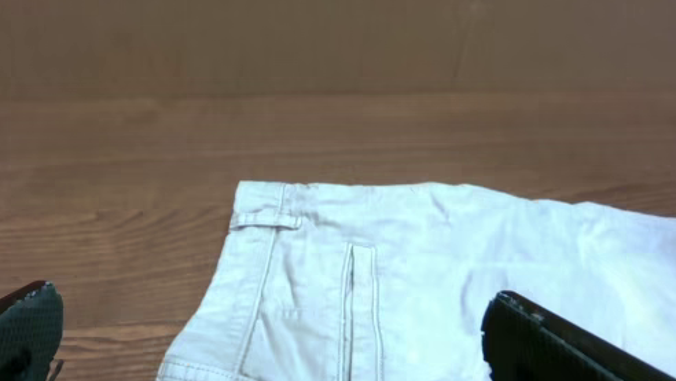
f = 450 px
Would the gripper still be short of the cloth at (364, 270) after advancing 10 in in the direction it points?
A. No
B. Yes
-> A
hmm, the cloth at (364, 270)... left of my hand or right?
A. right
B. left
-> A
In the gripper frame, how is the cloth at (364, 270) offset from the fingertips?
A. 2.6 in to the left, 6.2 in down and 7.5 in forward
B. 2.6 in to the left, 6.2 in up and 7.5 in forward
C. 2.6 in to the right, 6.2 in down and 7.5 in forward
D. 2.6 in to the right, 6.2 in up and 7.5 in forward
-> C
